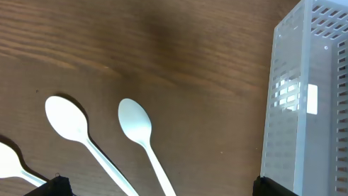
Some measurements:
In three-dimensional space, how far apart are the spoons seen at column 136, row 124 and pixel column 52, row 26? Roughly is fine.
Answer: approximately 0.18 meters
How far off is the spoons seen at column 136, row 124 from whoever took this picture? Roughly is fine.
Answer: approximately 0.30 meters
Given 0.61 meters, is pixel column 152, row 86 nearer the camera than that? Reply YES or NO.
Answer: YES
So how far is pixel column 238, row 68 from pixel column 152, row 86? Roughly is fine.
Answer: approximately 0.13 meters
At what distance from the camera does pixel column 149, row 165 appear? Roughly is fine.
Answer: approximately 0.29 meters
